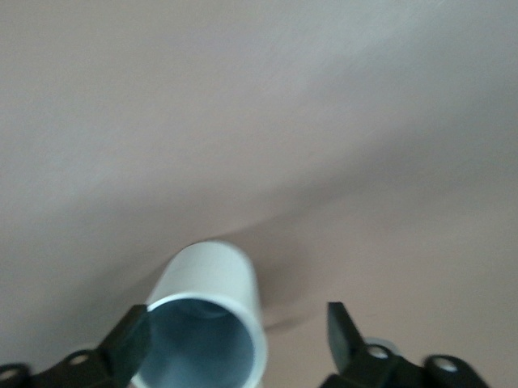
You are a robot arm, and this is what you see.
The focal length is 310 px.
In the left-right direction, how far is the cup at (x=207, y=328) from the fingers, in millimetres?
31 millimetres left
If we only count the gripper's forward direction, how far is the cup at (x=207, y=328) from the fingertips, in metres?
Approx. 0.081 metres
